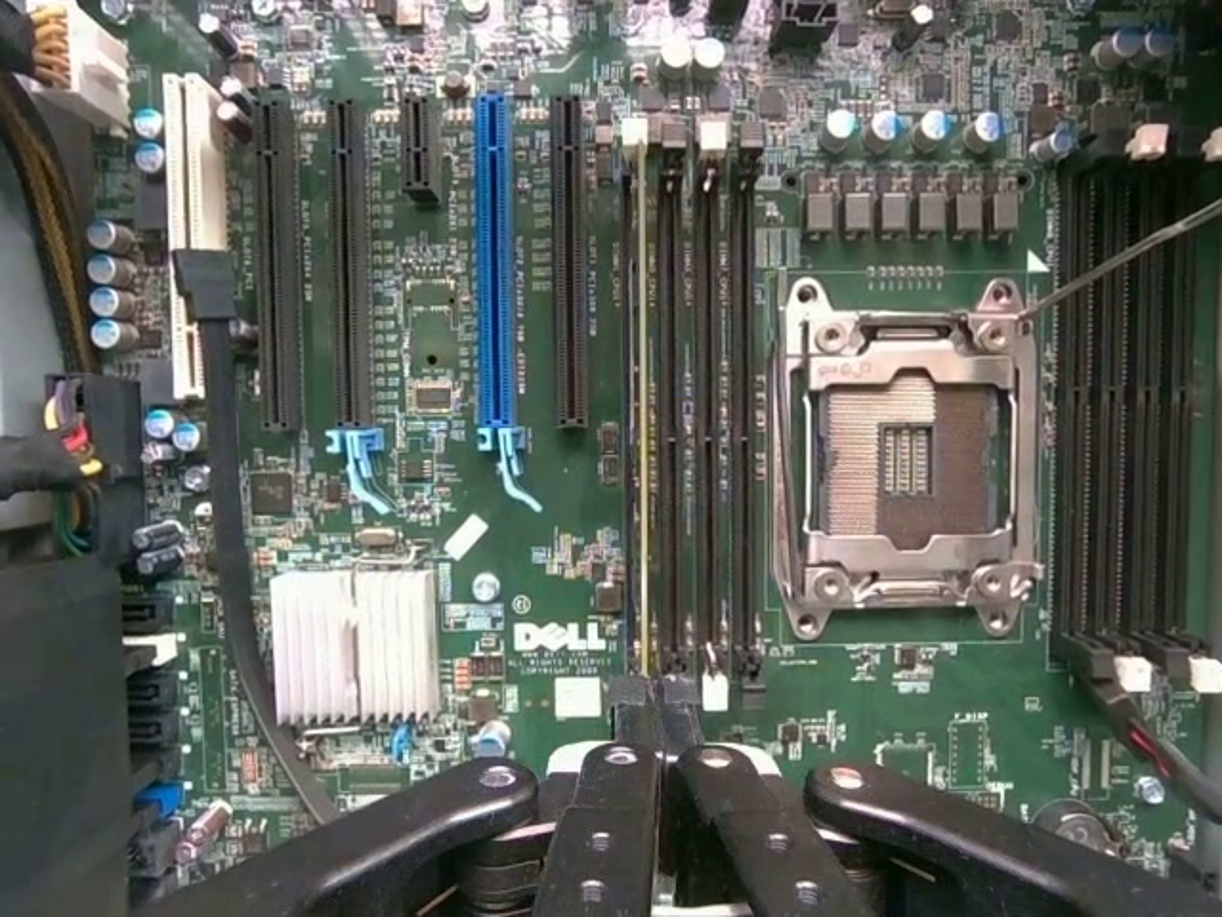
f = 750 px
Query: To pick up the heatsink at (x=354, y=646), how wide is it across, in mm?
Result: 45 mm, roughly.
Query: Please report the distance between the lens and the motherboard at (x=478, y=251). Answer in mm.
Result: Estimated at 208 mm.
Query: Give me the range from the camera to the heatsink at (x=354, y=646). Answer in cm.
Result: About 21 cm from the camera.
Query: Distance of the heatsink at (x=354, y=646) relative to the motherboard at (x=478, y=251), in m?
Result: It comes to 0.12 m.
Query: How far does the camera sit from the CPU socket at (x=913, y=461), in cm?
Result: It's 22 cm away.
